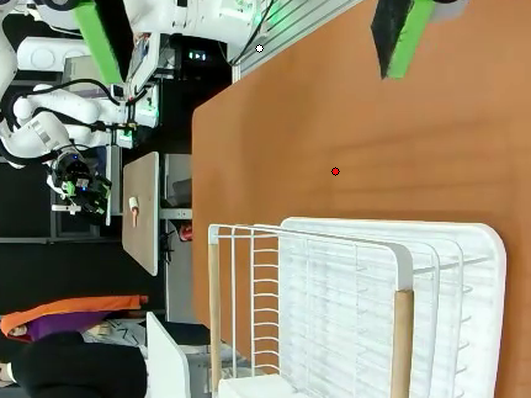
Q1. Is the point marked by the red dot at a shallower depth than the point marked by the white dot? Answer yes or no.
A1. yes

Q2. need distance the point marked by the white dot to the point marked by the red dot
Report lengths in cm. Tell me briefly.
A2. 54.0 cm or so.

